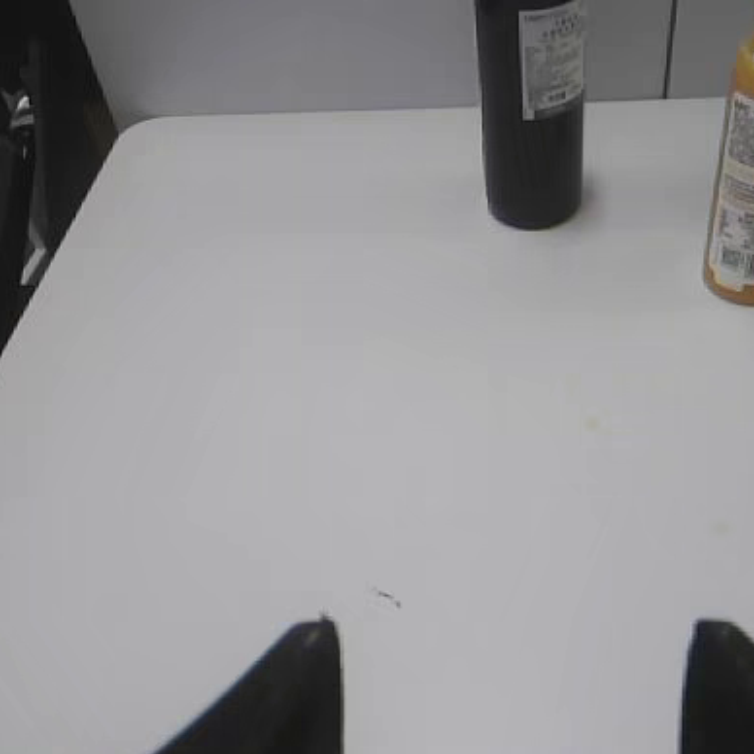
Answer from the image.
by how far is the wine bottle at (x=529, y=37) above or below the gripper axis in the wrist cam image
I need it in m. Leave out the unit. Use signs: + is up. Answer: 0.093
Compared with the jaws, is the wine bottle at (x=529, y=37) on the left or the right? Answer: right
How far ahead of the fingertips, along the gripper's axis, is the wine bottle at (x=529, y=37) in m? Leave out the unit. Answer: 0.424
